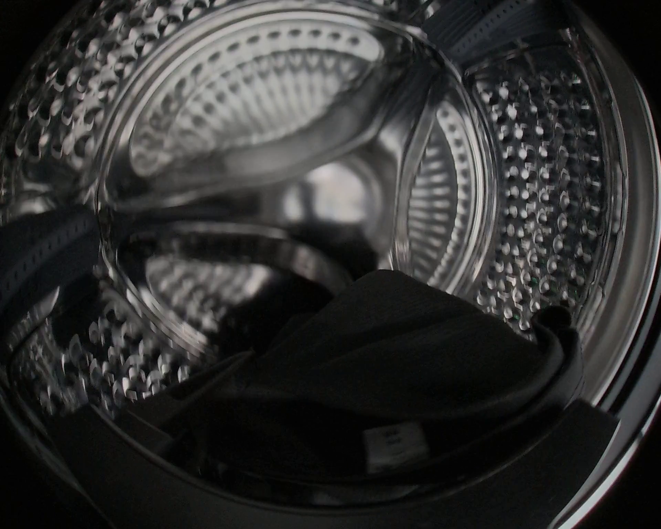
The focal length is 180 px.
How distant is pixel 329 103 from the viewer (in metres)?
0.11

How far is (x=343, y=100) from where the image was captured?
0.367 feet

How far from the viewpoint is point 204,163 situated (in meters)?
0.11

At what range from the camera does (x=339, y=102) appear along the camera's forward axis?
0.366ft

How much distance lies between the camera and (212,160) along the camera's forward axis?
0.11 m

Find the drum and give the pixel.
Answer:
(537, 173)

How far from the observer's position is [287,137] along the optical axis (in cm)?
11.6

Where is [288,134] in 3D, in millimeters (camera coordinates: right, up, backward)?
(-31, 98, -116)

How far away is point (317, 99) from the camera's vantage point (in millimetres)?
107

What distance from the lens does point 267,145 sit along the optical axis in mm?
115

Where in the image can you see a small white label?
(394, 444)

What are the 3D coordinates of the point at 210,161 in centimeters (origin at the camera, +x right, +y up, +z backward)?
(-9.2, 7.9, -10.9)
